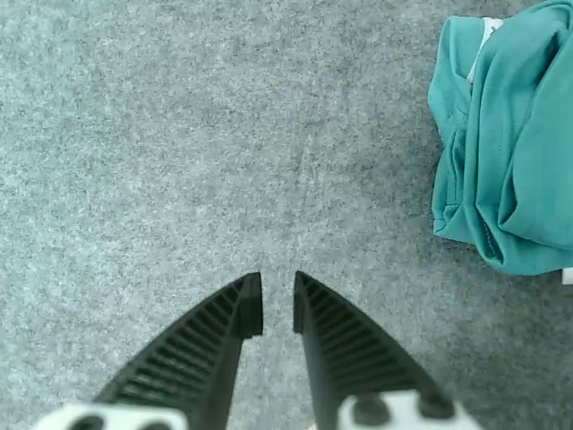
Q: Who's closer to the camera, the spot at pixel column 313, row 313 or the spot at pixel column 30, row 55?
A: spot at pixel column 313, row 313
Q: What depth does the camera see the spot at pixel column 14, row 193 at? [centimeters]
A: 29.2
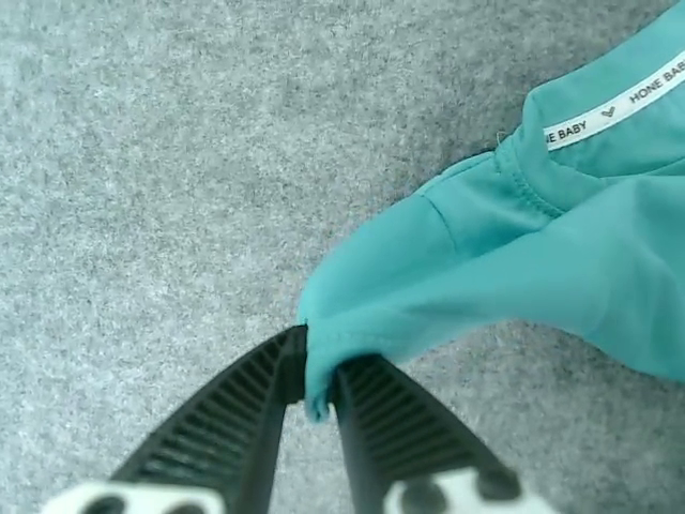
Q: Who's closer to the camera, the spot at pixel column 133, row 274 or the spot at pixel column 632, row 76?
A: spot at pixel column 632, row 76
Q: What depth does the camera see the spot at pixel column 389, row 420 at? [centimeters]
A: 9.7
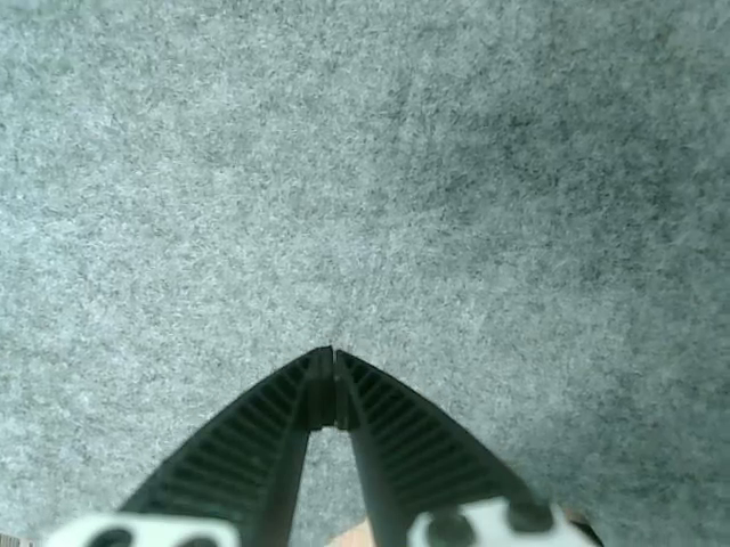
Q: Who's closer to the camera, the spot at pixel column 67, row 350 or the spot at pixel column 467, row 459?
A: spot at pixel column 467, row 459
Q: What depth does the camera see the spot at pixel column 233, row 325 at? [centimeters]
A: 21.0
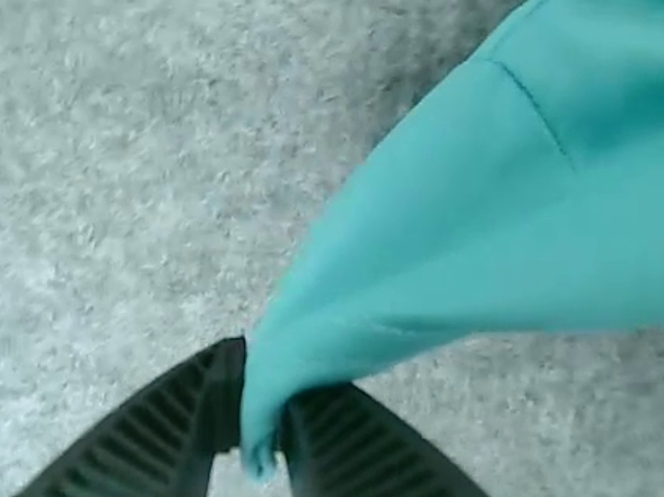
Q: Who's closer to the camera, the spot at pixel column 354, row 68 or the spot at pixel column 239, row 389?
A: spot at pixel column 239, row 389
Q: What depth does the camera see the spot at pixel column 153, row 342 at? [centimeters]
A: 22.0
